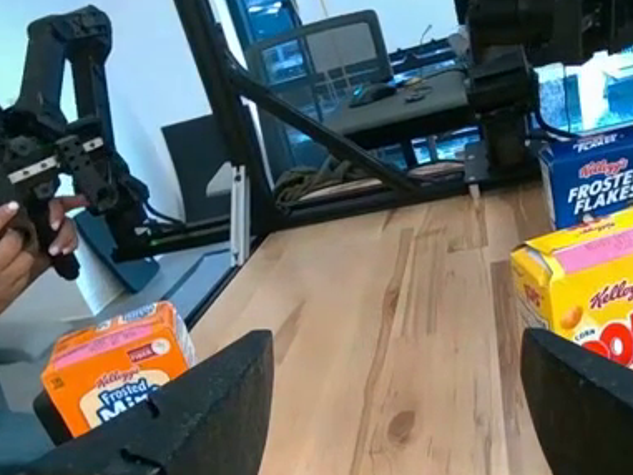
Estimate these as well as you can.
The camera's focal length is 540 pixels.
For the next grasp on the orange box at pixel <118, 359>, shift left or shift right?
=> Left
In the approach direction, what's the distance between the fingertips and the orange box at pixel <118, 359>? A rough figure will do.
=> Approx. 0.16 meters
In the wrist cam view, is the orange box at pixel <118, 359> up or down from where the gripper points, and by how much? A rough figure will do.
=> Down: 0.10 meters
